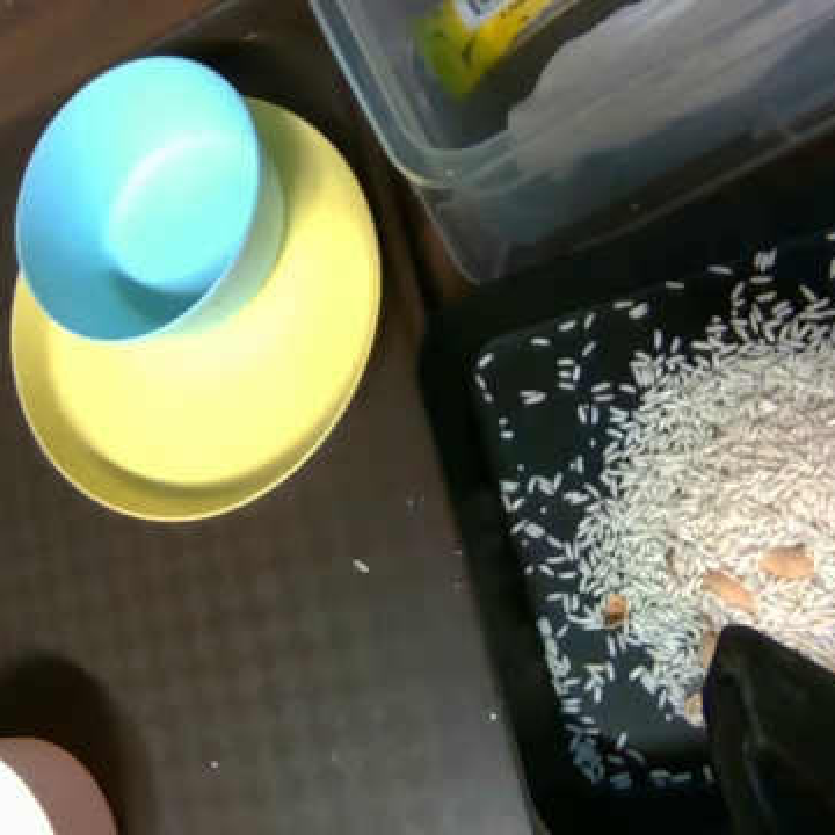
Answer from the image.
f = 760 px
Hooking the yellow plate at (x=179, y=420) and towing it rightward across the picture would take it which way, toward the centre or away from the centre?
toward the centre
Suppose a half-photo thumbnail must include the light blue bowl at (x=149, y=200). Which half, left or right, should it show?
left
